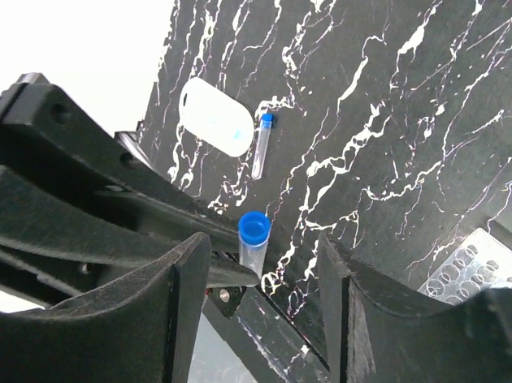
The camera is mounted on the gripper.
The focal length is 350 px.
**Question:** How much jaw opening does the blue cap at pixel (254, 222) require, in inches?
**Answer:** 0.5

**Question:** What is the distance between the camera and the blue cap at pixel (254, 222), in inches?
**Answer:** 5.7

